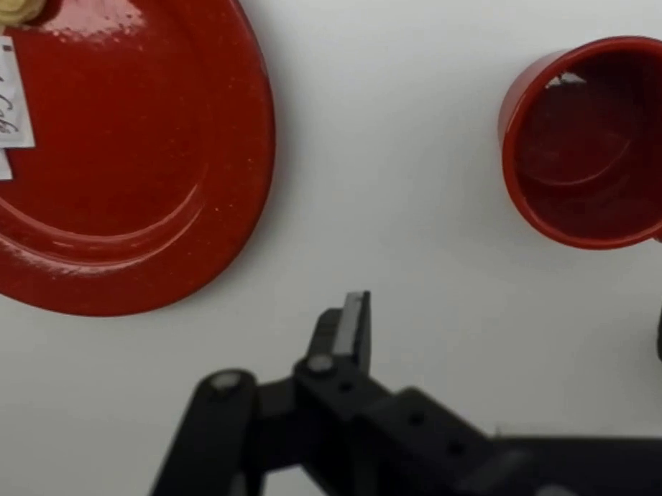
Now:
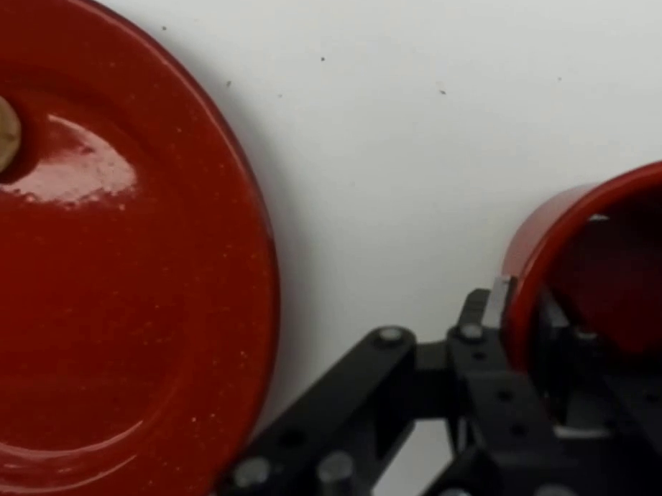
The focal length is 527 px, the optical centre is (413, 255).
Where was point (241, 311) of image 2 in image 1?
[245, 129]
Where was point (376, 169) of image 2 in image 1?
[340, 16]
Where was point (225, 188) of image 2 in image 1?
[227, 32]
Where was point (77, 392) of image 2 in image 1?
[124, 193]
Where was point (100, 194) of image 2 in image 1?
[121, 36]
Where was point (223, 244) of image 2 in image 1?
[228, 77]
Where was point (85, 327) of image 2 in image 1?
[122, 144]
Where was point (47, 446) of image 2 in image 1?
[105, 234]
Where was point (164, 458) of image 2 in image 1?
[198, 237]
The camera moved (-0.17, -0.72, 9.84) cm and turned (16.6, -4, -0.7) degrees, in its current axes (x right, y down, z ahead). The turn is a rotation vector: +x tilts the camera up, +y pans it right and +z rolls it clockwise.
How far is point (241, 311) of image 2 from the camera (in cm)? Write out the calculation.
Match in image 1: (245, 129)
Lens distortion: small
With the camera's turn undone = (245, 129) rotated by (-16.6, 4, 0.7) degrees = (289, 283)
Disparity in x = 289 - 241 = 48 px
Pixels from centre = 289 - 413 = -124 px
Depth = (focal length * move right - pixels from centre * move ahead) / disparity = (527 * (-0.17) - (-124) * 9.84) / 48 = (-89.59 - (-1220.16)) / 48 = 1130.57 / 48 = 23.6 cm
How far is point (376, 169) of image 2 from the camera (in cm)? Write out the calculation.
Match in image 1: (340, 16)
Lens distortion: small
With the camera's turn undone = (340, 16) rotated by (-16.6, 4, 0.7) degrees = (384, 183)
Disparity in y = 183 - 169 = 14 px
Pixels from centre = 183 - 255 = -72 px
Depth = (focal length * move down - pixels from centre * move ahead) / disparity = (527 * (-0.72) - (-72) * 9.84) / 14 = (-379.44 - (-708.48)) / 14 = 329.04 / 14 = 23.5 cm
